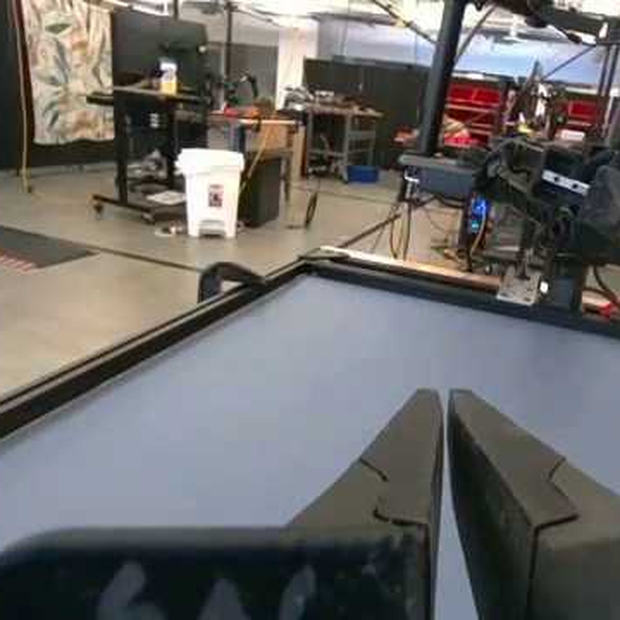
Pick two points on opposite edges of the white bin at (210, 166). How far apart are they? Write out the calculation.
Physical size ≈ 58.8 cm
Edges: (210, 150), (210, 233)
Size in pixels = 233 − 150 = 83 px
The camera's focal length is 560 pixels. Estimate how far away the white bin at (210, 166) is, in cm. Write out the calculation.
Distance = focal length × physical size ÷ size in pixels = 560 × 58.8 ÷ 83 = 396.7 cm
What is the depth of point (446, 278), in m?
0.822
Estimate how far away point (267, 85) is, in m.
5.540
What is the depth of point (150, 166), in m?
4.814
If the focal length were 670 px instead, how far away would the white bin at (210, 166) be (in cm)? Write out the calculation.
Distance = focal length × physical size ÷ size in pixels = 670 × 58.8 ÷ 83 = 474.7 cm
